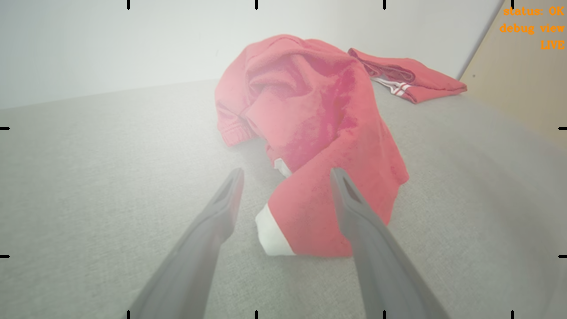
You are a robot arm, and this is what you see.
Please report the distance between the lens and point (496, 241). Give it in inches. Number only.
7.4
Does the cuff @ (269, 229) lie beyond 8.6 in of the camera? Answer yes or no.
No
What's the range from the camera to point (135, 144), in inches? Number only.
8.0
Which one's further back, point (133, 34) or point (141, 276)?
point (133, 34)
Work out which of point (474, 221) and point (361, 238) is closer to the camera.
point (361, 238)
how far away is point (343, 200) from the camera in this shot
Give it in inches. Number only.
3.5
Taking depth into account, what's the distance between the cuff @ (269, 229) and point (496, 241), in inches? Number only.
8.5
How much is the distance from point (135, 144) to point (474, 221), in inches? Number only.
13.2
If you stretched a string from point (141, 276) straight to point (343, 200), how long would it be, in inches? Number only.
5.1
